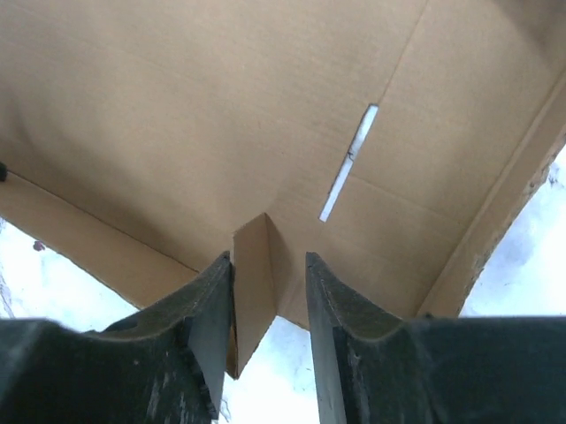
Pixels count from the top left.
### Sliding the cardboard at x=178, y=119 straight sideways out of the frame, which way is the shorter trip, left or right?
Left.

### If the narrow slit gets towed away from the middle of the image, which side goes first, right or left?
Right.

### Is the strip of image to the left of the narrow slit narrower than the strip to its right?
No.

